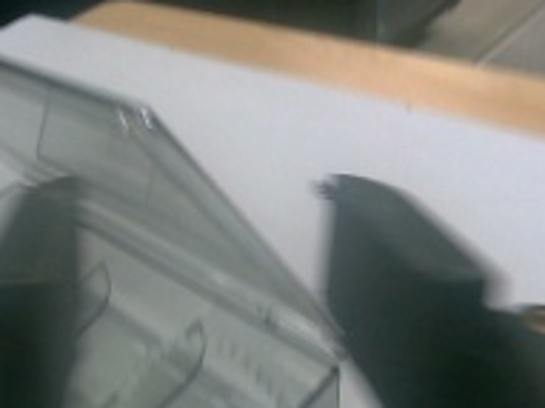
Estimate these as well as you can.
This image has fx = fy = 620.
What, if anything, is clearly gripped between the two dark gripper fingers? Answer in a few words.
Nothing is clearly gripped
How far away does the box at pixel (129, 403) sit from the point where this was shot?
About 23.3 cm
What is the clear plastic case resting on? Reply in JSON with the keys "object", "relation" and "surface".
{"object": "clear plastic case", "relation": "on", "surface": "white tabletop"}
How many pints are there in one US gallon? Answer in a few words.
Eight pints
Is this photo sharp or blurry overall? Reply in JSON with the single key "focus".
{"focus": "blurry"}
